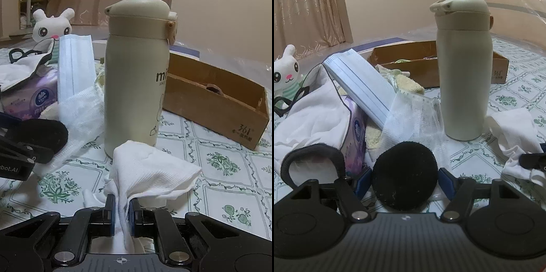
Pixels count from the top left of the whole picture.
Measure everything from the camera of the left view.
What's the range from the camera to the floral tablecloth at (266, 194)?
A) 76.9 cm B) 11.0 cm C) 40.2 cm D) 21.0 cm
D) 21.0 cm
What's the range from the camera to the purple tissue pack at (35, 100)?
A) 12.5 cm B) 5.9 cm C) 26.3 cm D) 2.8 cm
C) 26.3 cm
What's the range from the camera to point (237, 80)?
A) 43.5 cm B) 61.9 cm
A) 43.5 cm
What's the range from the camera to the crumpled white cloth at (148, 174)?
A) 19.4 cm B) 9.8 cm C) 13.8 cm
C) 13.8 cm
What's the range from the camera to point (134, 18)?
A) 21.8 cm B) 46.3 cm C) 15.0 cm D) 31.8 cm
C) 15.0 cm
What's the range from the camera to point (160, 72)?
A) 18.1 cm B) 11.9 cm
A) 18.1 cm
